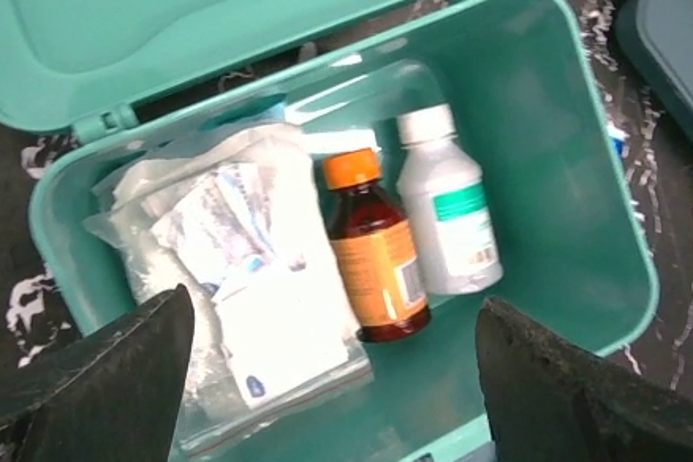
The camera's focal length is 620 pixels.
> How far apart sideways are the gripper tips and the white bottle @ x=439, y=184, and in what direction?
5.3 centimeters to the right.
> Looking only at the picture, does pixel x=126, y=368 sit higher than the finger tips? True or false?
False.
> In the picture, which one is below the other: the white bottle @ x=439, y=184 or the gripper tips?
The gripper tips.
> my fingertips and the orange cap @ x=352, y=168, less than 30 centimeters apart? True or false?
True.
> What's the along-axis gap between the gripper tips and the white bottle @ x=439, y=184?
14.4 centimeters.
